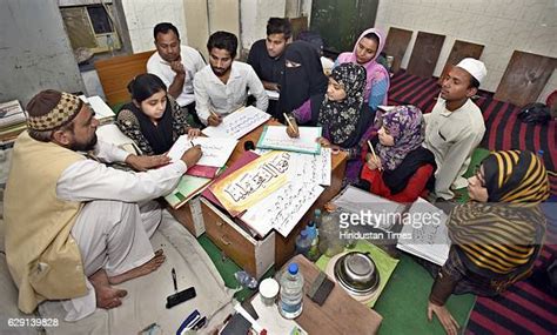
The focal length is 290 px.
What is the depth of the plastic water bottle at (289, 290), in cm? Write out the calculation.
Opposite edges: (292, 262), (290, 319)
Real size across the view ≈ 25.2 cm
Size in the image = √((292 - 290)² + (319 - 262)²) = 57 px
Depth = focal length × real size / size in the image = 290 × 25.2 / 57 = 128.2 cm
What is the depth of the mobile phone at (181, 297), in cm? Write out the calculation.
Opposite edges: (166, 303), (195, 290)
Real size across the view ≈ 19.1 cm
Size in the image = √((195 - 166)² + (303 - 290)²) = 32 px
Depth = focal length × real size / size in the image = 290 × 19.1 / 32 = 173.1 cm
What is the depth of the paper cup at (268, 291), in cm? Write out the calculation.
Opposite edges: (268, 277), (268, 305)
Real size across the view ≈ 12.4 cm
Size in the image = 305 - 277 = 28 px
Depth = focal length × real size / size in the image = 290 × 12.4 / 28 = 128.4 cm
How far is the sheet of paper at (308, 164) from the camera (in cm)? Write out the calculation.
Opposite edges: (289, 166), (331, 166)
Real size across the view ≈ 25.2 cm
Size in the image = 331 - 289 = 42 px
Depth = focal length × real size / size in the image = 290 × 25.2 / 42 = 174.0 cm
